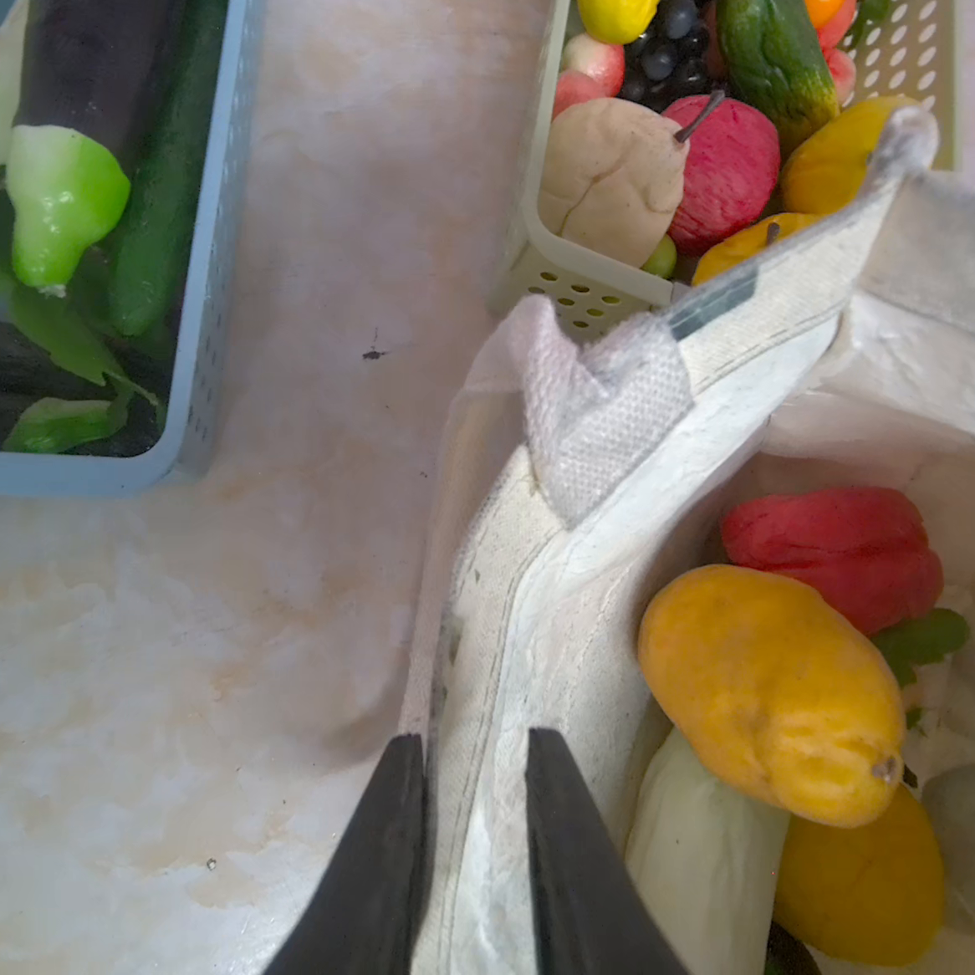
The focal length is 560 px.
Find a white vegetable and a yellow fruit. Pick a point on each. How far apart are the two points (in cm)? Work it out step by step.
White vegetable: at (705, 837), depth ≈ 16.0 cm
Yellow fruit: at (772, 684), depth ≈ 14.7 cm
Offset in the image plane ≈ 4.8 cm
Depth offset = 16.0 - 14.7 = 1.3 cm
Distance = √(offset in the image plane² + depth offset²) = √(4.8² + 1.3²) = 5.0 cm
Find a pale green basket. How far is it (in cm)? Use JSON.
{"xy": [906, 53], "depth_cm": 31.4}
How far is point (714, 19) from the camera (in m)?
0.29
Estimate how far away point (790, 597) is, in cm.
16.0
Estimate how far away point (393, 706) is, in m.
0.24
